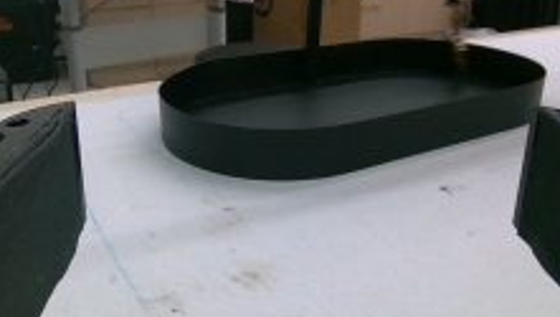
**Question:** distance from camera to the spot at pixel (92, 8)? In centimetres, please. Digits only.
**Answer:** 189.5

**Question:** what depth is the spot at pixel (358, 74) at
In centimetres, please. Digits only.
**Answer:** 49.2

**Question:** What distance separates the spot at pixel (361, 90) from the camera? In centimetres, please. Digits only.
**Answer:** 46.8

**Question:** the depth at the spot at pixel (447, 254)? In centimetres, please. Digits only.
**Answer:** 25.0

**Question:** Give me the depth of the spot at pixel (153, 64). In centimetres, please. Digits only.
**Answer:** 205.1

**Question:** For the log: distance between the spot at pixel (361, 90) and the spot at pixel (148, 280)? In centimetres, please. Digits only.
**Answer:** 29.2

